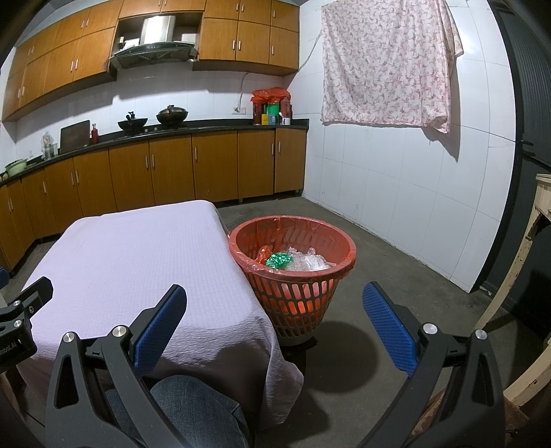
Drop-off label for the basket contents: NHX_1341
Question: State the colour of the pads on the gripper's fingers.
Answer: The pads on the gripper's fingers are blue.

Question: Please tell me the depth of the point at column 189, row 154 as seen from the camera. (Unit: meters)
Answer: It's about 1.64 m away.

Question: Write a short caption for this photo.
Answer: A gripper's view of a kitchen with a cloth-covered table, a red basket and wooden cabinets.

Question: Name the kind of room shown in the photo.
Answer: A kitchen

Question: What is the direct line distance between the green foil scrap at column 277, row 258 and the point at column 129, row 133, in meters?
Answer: About 1.94 m, straight-line.

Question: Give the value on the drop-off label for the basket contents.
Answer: The drop-off label for the basket contents is NHX_1341.

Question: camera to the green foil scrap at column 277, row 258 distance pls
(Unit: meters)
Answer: Maybe 0.51 m.

